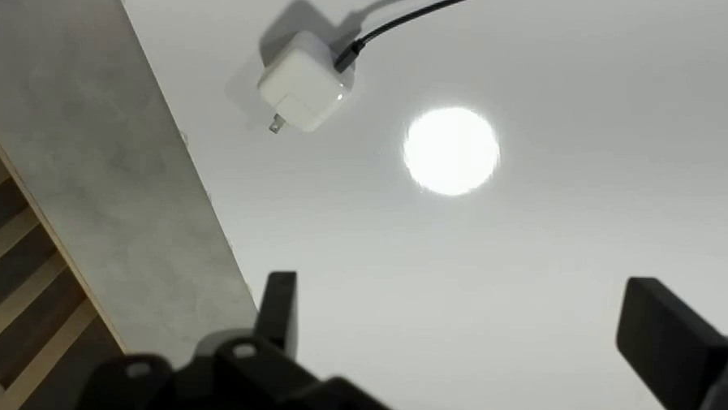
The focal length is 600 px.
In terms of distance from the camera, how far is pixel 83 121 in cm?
45.1

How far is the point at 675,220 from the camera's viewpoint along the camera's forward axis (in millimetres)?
415

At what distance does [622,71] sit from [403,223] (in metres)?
0.180

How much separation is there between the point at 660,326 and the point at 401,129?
275mm

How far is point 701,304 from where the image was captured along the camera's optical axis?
1.507 ft

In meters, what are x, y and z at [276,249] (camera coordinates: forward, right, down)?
(0.490, -0.073, 0.037)

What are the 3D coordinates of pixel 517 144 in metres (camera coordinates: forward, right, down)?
(0.396, 0.101, -0.039)

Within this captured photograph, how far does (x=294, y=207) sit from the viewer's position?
0.458 meters

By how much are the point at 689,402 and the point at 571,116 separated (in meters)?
0.273

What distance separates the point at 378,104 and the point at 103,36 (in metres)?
0.189

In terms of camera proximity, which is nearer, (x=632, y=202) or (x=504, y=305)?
(x=632, y=202)

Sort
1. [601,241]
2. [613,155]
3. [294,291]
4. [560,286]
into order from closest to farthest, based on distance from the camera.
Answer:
1. [294,291]
2. [613,155]
3. [601,241]
4. [560,286]

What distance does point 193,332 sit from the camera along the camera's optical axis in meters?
0.592

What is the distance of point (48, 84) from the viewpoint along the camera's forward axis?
0.434 metres

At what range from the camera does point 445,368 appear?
0.554 meters

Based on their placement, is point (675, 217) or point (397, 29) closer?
point (397, 29)

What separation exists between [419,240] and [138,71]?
0.774 ft

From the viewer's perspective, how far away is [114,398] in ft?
0.317

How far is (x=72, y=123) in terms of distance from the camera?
454 millimetres

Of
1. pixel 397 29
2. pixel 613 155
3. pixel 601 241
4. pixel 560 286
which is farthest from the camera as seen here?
pixel 560 286

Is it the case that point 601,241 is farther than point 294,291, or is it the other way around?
point 601,241

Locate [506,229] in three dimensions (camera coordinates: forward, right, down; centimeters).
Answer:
(44.0, 10.5, 1.8)

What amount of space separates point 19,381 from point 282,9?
509 mm
